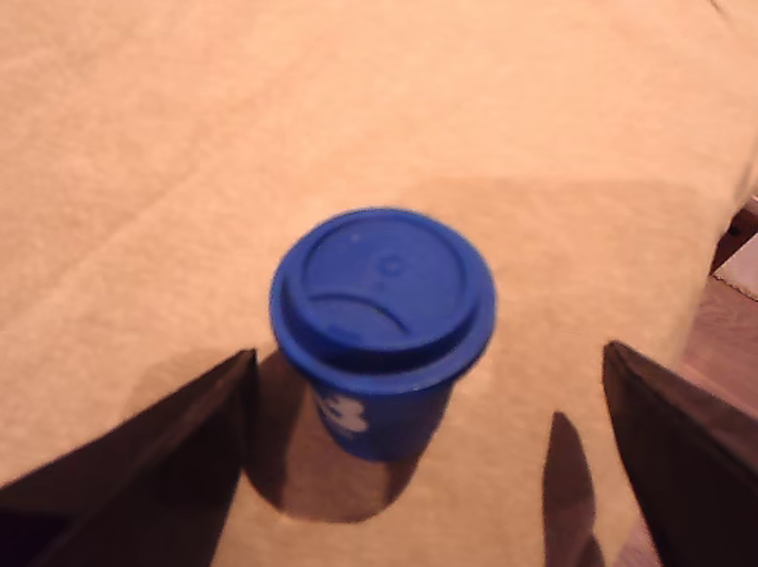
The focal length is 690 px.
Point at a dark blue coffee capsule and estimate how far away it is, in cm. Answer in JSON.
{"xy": [383, 323], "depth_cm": 9.8}
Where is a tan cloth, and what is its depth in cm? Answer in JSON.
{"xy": [290, 43], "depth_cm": 19.1}
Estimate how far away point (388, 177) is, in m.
0.170
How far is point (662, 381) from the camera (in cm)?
10.8
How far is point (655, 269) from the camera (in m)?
0.168
